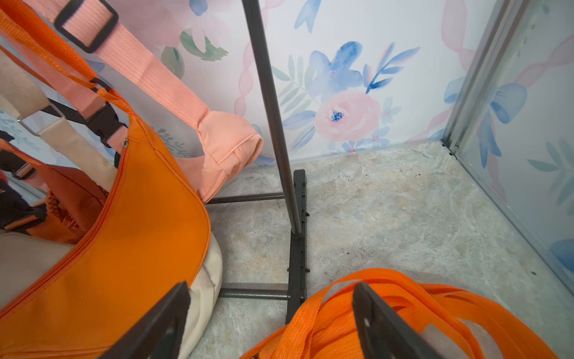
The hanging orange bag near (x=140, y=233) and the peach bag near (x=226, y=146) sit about 173 millimeters from each other.
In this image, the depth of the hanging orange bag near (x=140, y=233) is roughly 289 millimeters.
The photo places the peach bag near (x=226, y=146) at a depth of 272 millimeters.
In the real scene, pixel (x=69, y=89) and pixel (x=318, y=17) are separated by 375 millimeters, point to point.
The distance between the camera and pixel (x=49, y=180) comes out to 331 millimeters.
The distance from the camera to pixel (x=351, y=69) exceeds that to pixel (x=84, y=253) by 131 millimeters.
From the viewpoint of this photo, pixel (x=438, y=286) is 271 millimeters away.
